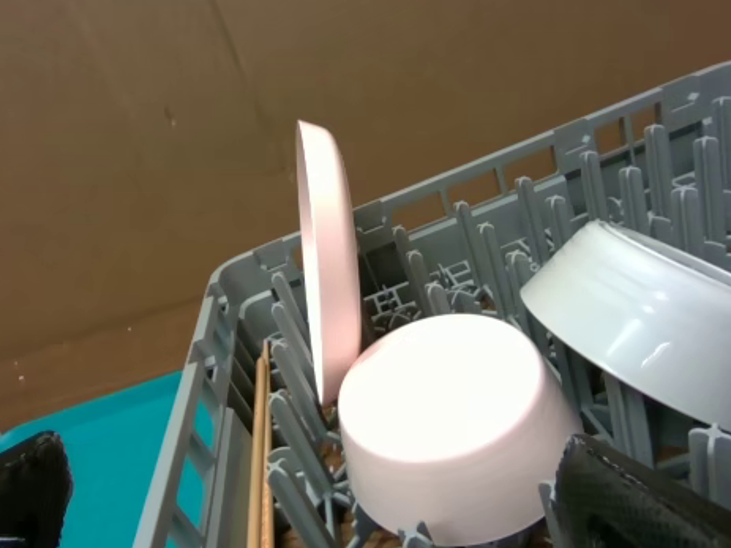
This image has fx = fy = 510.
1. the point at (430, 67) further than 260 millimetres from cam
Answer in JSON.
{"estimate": true}
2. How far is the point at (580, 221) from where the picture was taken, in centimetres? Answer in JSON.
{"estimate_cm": 45.9}
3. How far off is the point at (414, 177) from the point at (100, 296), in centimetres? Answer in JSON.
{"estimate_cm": 45.4}
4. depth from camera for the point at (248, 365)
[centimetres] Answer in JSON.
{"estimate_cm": 42.0}
